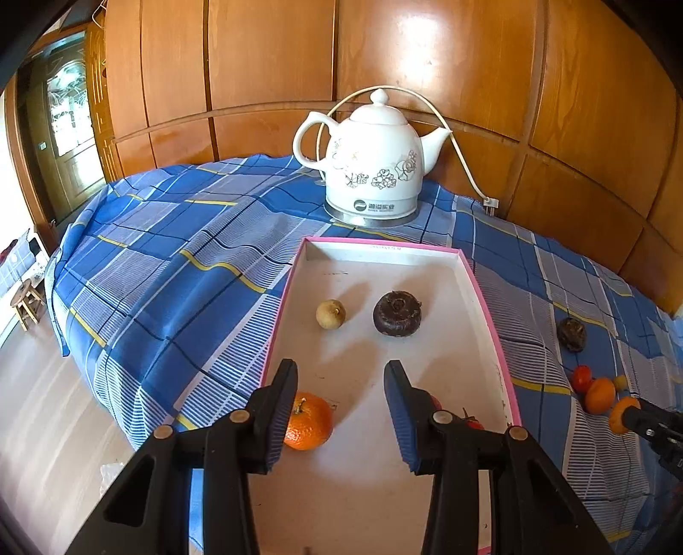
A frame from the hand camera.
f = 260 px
If the two objects were actually the same size, which would look bigger in the image, the white kettle or the orange fruit near (309, 428)? the orange fruit
After exchanging the positions of the orange fruit near (309, 428) and the dark brown fruit near (397, 315), would the camera see the dark brown fruit near (397, 315) as the nearer of the two? yes
To drag a selection box from the center of the white kettle to the center of the small yellow fruit near (331, 315) in top-origin pixel coordinates, would the y displacement be negative or positive? positive
Which of the dark brown fruit near (397, 315) or the orange fruit near (309, 428) has the larger y coordinate if y increases upward in the image? the dark brown fruit
